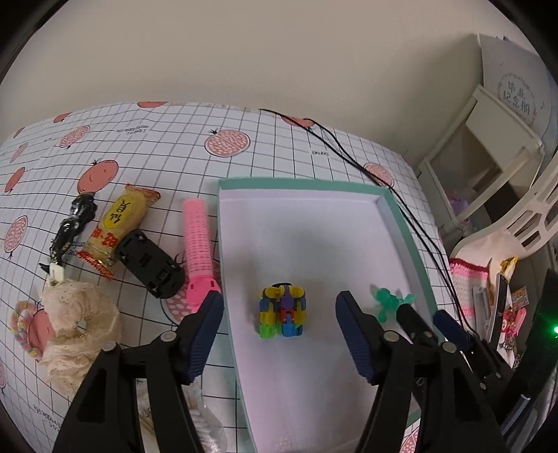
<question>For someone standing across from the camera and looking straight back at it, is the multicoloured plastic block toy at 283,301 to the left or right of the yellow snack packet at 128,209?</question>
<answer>left</answer>
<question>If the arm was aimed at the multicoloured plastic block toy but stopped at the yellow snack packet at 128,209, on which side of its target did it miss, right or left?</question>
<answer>left</answer>
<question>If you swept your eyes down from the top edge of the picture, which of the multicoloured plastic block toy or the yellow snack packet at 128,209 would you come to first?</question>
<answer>the yellow snack packet</answer>
